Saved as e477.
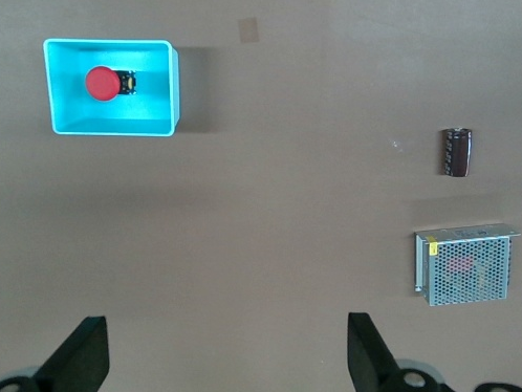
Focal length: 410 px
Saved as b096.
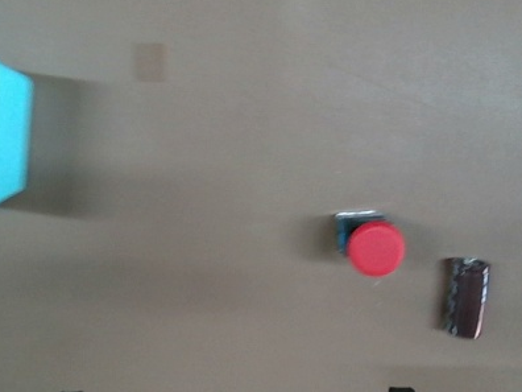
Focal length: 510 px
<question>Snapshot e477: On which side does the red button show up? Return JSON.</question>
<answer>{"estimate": "left"}</answer>
